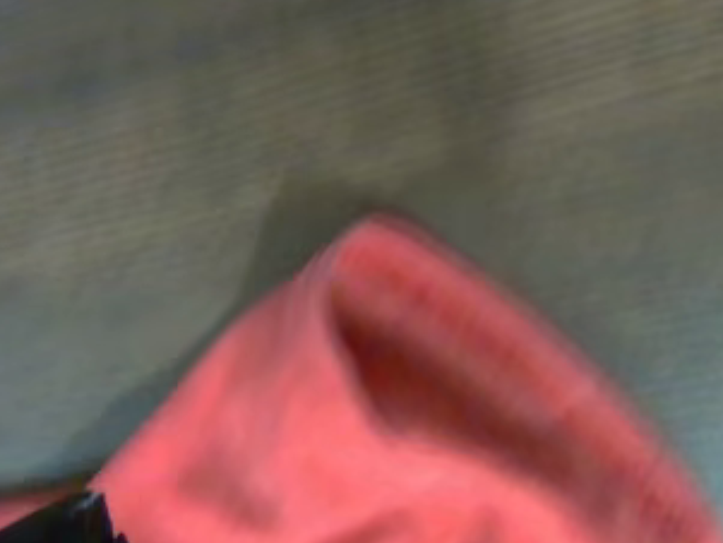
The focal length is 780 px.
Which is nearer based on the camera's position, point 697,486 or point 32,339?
point 697,486

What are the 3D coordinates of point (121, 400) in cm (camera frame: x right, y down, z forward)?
(-5.7, 3.1, 20.0)

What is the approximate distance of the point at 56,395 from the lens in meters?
0.204

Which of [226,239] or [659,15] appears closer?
[659,15]

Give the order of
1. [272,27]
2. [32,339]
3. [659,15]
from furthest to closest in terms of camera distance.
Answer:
[32,339] > [272,27] > [659,15]

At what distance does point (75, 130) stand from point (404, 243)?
0.084m

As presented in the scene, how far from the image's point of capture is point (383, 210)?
18.0 cm

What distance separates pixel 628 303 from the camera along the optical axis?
168 mm

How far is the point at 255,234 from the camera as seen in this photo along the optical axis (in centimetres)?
18.7

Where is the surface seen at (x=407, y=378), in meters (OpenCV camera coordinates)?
(0.011, 0.024, 0.180)

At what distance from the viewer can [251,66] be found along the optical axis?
18.4 centimetres

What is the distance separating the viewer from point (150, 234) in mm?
194

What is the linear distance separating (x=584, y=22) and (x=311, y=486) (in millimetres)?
124

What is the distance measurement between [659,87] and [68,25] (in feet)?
0.453

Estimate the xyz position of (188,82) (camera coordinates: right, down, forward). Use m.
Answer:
(-0.039, -0.044, 0.188)

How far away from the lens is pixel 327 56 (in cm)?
17.9

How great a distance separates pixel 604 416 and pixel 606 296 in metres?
0.027

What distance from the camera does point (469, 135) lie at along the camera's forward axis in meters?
0.173

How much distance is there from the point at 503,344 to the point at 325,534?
6.3 centimetres

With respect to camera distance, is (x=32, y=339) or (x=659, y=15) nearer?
(x=659, y=15)

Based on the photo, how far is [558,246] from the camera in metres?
0.171

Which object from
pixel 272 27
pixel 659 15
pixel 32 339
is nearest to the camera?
pixel 659 15

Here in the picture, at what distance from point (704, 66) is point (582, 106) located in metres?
0.028
